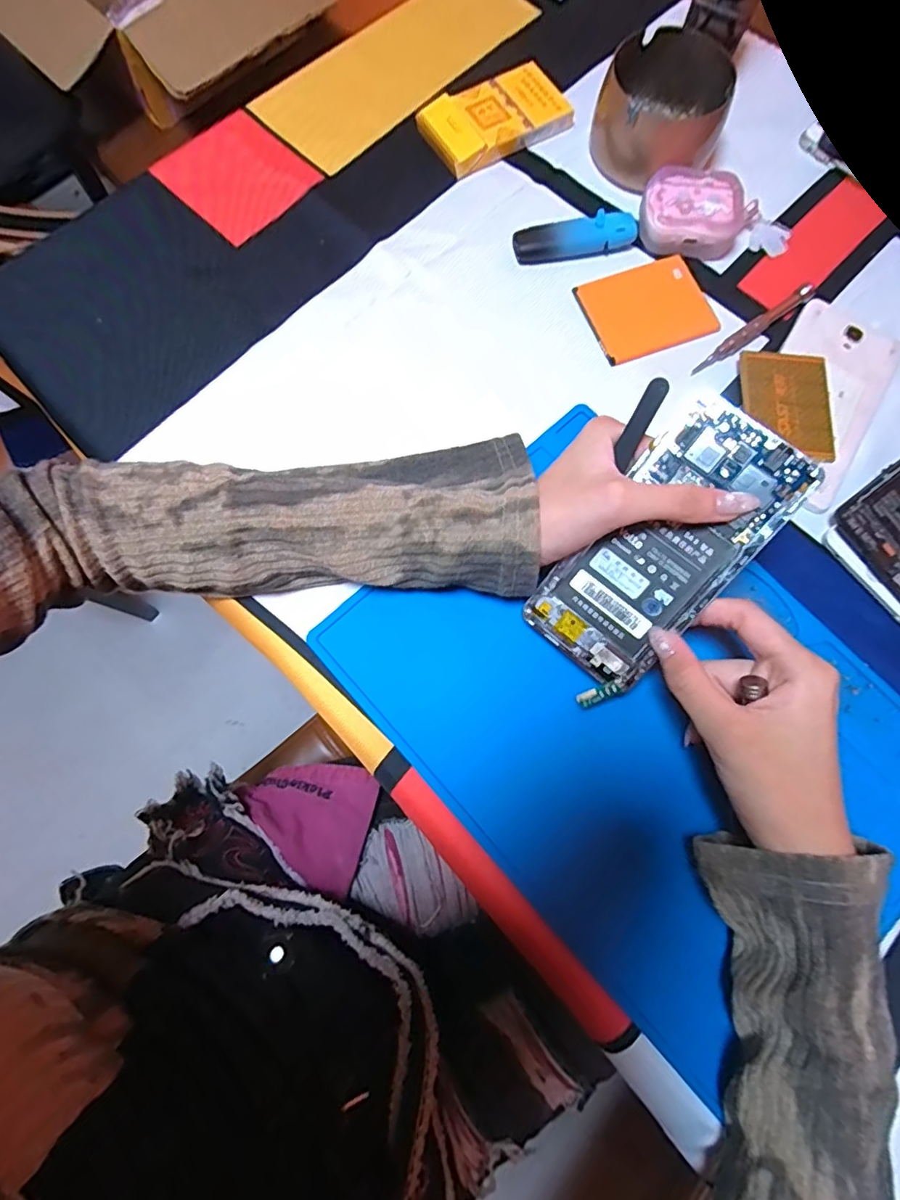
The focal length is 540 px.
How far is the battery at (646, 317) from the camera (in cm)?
36.2
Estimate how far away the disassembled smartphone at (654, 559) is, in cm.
26.8
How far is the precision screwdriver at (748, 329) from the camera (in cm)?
35.7
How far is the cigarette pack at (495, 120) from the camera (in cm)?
39.2
